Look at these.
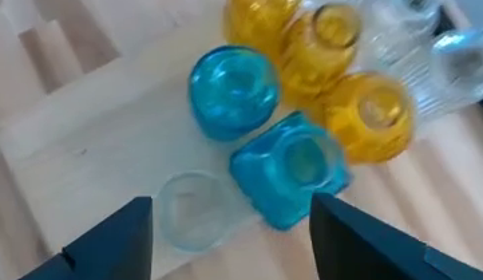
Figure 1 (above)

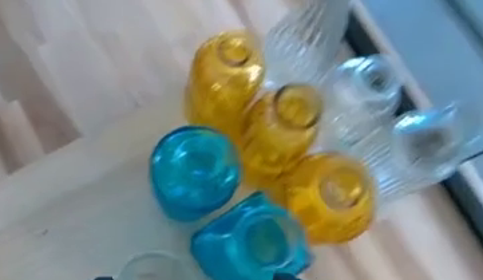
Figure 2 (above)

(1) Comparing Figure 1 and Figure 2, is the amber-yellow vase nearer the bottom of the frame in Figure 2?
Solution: Yes.
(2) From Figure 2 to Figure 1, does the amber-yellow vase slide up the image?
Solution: Yes.
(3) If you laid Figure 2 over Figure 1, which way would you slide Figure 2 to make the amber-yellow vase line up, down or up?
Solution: Up.
